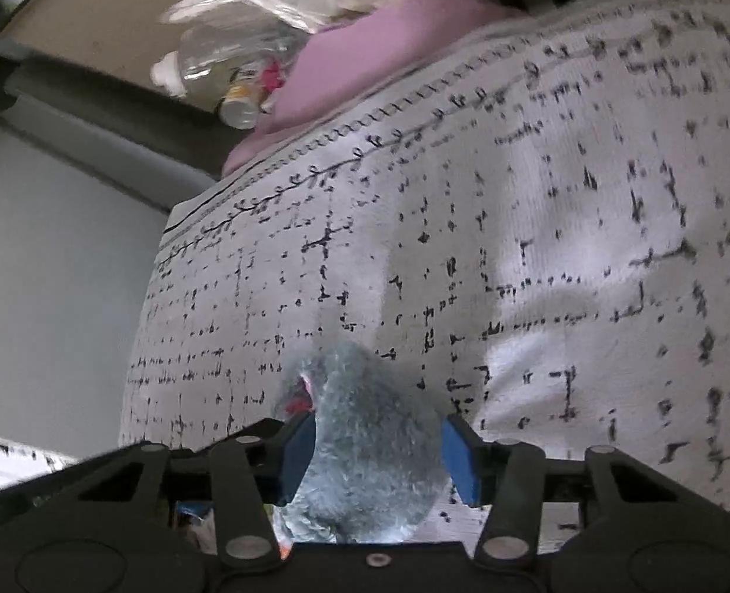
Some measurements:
**Question:** I need the actual distance from the surface at 436,248 to the surface at 485,73, not the on-screen one. Report lengths in centimeters.
**Answer:** 12.4 centimetres

**Question:** The surface at 21,424 to the surface at 227,117, how far? Report lengths in centimeters.
**Answer:** 112.9 centimetres

**Question:** distance from the surface at 536,299 to the surface at 462,193? Report lengths in centimeters.
**Answer:** 7.8 centimetres

**Question:** The surface at 21,424: how much farther than the surface at 227,117? Report lengths in centimeters.
**Answer:** 39.8 centimetres

**Question:** What distance is the surface at 536,299 from the camera at? Report lengths in centimeters.
**Answer:** 19.0 centimetres

**Question:** How do the surface at 485,73 and the surface at 513,287 compare, which is closer to the camera?
**Answer:** The surface at 513,287

**Question:** Check: the surface at 462,193 nearer than 40 centimetres to camera? Reply YES or NO.
**Answer:** YES

**Question:** Where along the depth axis is the surface at 436,248, counting from the camera? Report lengths in centimeters.
**Answer:** 24.0 centimetres

